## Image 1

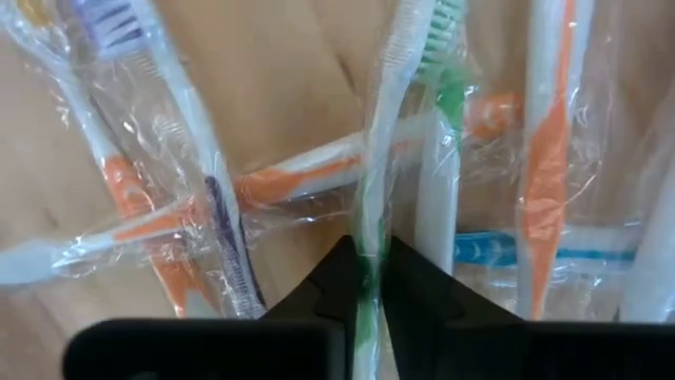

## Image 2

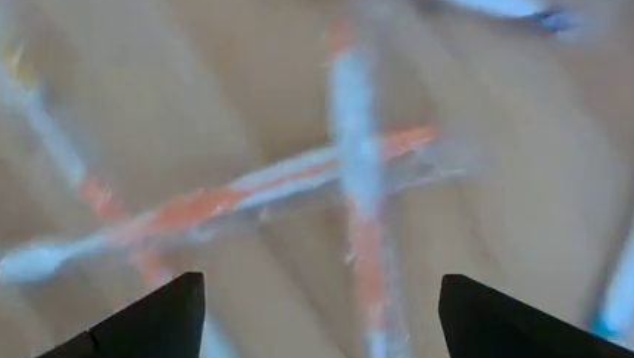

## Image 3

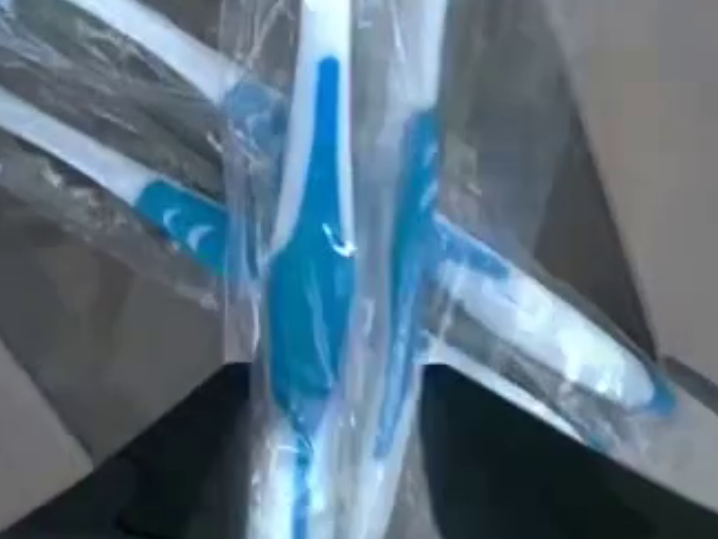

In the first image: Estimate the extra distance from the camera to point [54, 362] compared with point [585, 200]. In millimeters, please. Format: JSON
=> {"value_mm": 40}
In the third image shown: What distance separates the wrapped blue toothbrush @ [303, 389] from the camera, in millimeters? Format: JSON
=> {"value_mm": 103}
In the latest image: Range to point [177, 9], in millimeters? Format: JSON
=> {"value_mm": 115}
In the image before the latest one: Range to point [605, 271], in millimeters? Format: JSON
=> {"value_mm": 190}
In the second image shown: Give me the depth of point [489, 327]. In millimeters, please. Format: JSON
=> {"value_mm": 86}
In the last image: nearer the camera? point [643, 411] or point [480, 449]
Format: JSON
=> {"value": "point [480, 449]"}
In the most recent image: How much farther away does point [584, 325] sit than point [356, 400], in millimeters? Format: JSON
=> {"value_mm": 41}
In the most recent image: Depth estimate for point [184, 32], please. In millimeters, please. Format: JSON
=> {"value_mm": 113}
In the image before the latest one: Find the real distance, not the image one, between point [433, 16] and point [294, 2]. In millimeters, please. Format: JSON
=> {"value_mm": 50}
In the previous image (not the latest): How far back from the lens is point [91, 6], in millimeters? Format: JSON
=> {"value_mm": 182}
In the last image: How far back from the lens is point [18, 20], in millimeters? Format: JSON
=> {"value_mm": 106}
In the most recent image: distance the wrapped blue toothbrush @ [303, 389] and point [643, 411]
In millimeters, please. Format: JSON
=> {"value_mm": 100}
